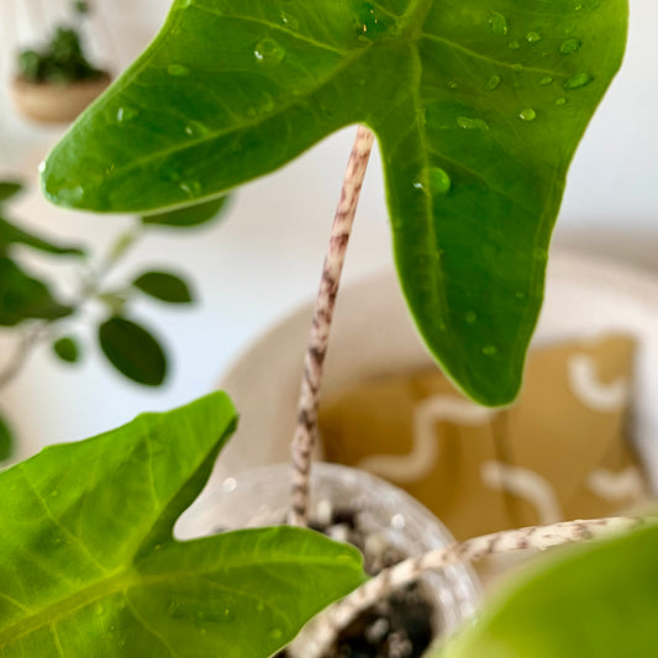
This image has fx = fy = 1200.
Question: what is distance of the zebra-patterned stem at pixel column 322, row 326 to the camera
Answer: 516mm.

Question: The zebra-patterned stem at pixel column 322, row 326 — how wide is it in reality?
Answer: 8mm.

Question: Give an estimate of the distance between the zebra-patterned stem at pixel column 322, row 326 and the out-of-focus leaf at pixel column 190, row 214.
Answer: 298mm.

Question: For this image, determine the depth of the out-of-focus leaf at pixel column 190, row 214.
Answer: 791mm.

